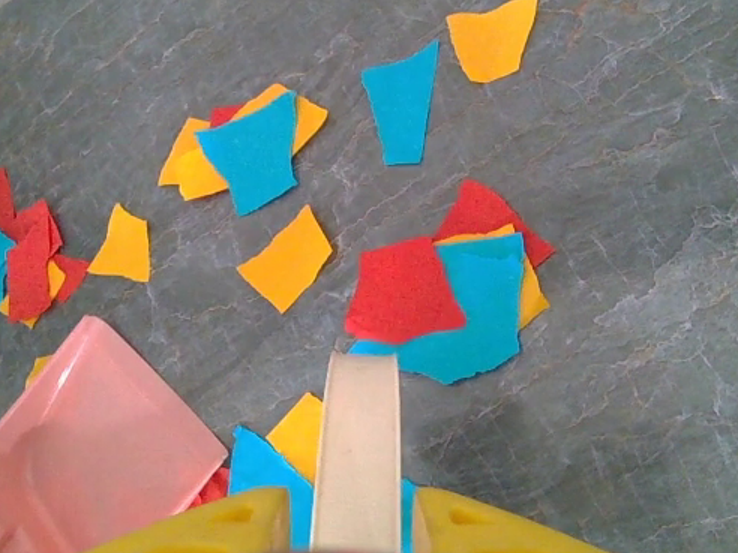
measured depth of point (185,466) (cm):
32.9
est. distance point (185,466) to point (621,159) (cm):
28.2
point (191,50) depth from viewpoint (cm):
41.5
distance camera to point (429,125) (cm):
32.3
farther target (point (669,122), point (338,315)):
point (338,315)
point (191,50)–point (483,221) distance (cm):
25.6
